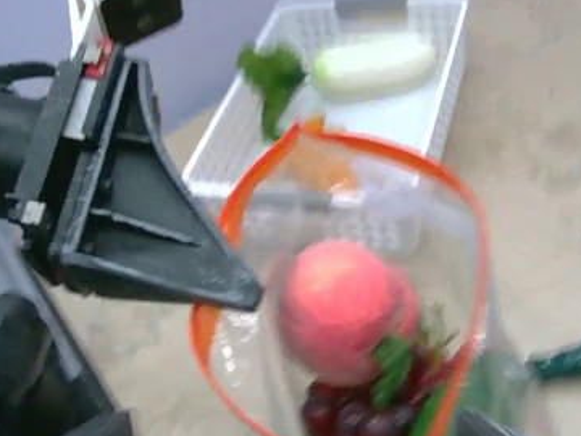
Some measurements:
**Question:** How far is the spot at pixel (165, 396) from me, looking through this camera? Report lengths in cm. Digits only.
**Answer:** 57.2

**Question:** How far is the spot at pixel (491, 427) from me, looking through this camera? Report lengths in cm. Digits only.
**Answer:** 12.7

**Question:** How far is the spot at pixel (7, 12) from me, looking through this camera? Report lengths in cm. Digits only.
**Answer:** 67.6

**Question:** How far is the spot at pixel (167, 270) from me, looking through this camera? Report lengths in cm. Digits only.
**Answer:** 29.8

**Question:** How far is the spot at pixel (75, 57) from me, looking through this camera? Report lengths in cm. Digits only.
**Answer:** 30.1

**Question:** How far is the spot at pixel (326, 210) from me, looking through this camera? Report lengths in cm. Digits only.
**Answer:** 33.4

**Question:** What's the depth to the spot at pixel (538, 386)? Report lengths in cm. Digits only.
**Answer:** 49.4

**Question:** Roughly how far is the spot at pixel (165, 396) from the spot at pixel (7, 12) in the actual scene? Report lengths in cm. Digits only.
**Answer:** 39.3

